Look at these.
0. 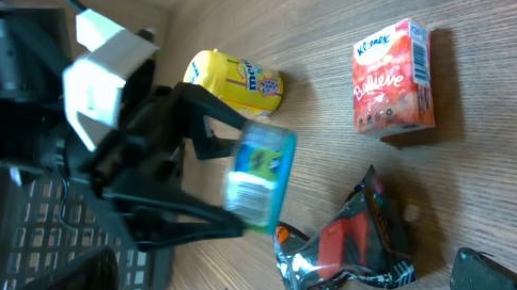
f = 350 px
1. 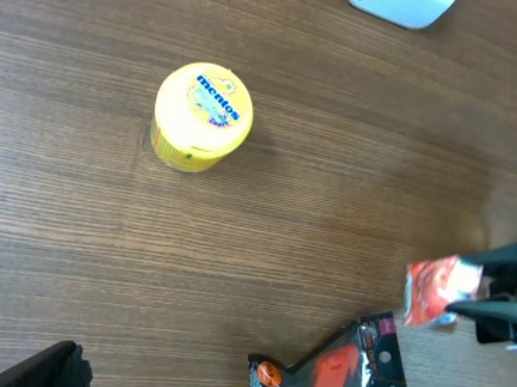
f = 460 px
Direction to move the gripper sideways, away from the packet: left.
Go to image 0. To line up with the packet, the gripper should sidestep right.
